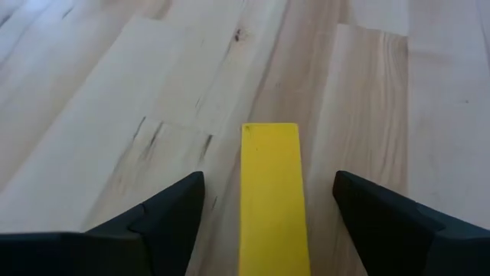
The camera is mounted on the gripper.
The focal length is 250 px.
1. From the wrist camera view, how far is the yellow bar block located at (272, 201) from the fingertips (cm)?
2.2 centimetres.
